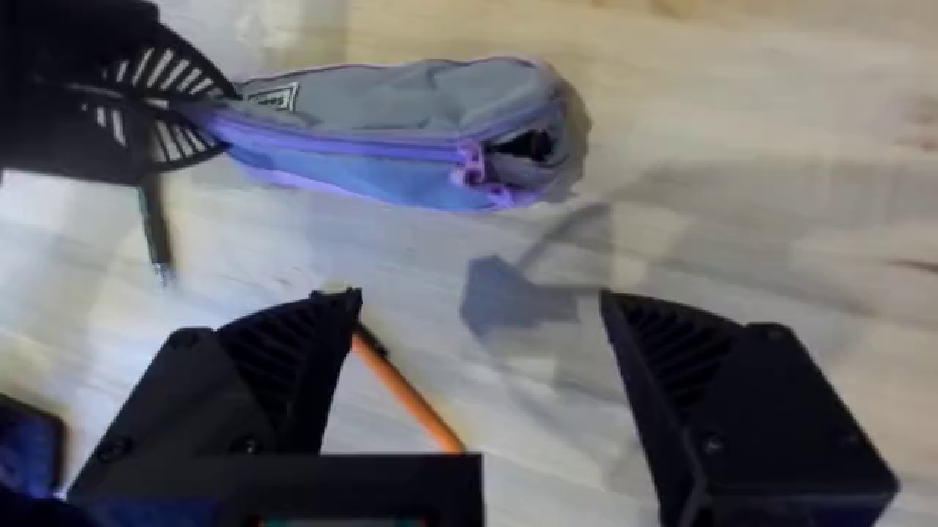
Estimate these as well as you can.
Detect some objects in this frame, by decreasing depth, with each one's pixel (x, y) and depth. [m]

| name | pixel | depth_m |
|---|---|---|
| black pen | [156, 230] | 0.391 |
| orange pen | [362, 346] | 0.355 |
| gray purple pencil case | [490, 132] | 0.245 |

